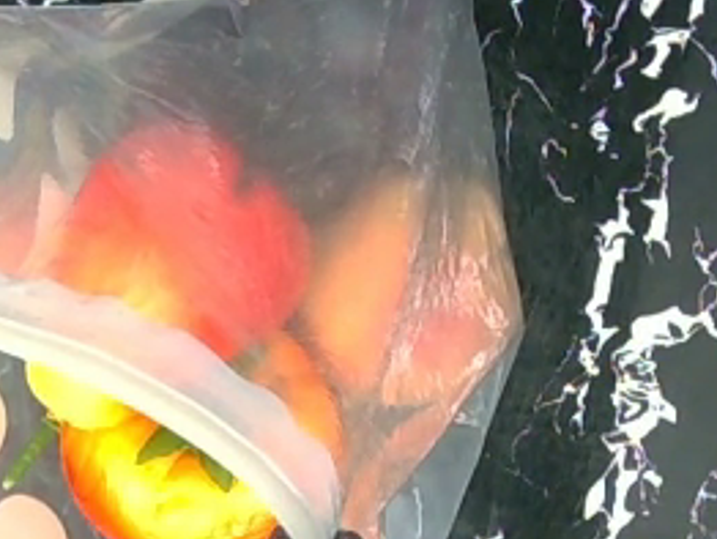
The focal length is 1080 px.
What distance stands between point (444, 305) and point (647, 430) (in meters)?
0.10

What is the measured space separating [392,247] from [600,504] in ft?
0.44

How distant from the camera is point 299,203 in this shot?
34.5cm

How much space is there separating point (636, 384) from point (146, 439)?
0.20m

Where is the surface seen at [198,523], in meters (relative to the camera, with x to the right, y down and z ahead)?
(-0.043, 0.069, 0.283)

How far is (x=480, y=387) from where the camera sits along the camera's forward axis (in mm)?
388

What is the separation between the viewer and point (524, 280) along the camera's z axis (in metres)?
0.39

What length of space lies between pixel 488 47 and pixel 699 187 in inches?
3.52

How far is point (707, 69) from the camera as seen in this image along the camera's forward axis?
380 millimetres

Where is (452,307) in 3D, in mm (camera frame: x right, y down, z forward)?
(32, 14, 371)

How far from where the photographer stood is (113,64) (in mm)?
358

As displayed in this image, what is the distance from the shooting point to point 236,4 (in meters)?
0.36

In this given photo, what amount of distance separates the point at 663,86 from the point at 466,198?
0.254 ft

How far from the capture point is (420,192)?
36.5 centimetres

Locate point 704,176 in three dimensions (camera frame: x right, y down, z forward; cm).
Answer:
(12.1, -3.2, 38.6)

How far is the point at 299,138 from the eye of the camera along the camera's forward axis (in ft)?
1.18

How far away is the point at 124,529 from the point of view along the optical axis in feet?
0.95
